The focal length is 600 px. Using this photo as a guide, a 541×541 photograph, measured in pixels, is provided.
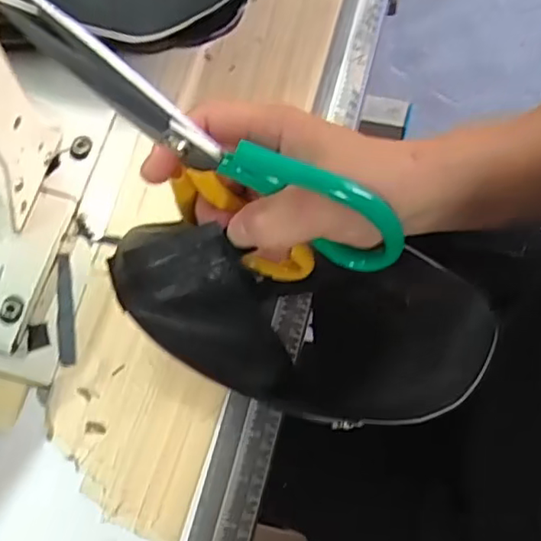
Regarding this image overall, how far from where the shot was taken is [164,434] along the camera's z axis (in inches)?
13.33

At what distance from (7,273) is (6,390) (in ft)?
0.223

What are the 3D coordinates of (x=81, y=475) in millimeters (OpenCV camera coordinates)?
(-104, 115, 333)

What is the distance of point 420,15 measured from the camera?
1383mm

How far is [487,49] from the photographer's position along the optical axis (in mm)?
1445

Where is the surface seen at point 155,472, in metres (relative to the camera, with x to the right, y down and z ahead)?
(-0.063, 0.113, 0.330)

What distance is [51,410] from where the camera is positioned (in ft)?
1.141

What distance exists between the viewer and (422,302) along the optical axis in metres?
0.413

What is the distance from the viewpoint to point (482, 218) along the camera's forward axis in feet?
1.046

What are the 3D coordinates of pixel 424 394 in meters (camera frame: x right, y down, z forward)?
(0.098, 0.079, 0.368)

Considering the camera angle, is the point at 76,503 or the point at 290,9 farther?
the point at 290,9

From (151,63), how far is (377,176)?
0.680 ft

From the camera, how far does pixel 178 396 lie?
1.131 feet

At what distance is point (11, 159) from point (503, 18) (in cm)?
143.0

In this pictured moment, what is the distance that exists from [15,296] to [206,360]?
0.396 ft

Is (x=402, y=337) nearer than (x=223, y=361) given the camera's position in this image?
No

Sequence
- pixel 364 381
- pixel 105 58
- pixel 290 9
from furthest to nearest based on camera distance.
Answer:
pixel 290 9 > pixel 364 381 > pixel 105 58

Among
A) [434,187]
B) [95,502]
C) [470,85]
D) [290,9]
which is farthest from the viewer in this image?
[470,85]

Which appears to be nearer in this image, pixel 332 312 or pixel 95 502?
pixel 95 502

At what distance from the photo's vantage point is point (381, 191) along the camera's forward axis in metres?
0.286

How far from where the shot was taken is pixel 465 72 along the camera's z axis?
56.24 inches

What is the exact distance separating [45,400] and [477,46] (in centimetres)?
139.1

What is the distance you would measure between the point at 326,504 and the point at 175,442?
18.8 centimetres
